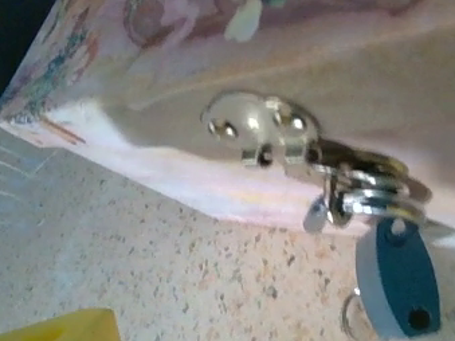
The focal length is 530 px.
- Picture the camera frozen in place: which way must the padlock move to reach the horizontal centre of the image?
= left
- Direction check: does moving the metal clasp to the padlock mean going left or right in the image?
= right
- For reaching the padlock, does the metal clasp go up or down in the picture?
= down
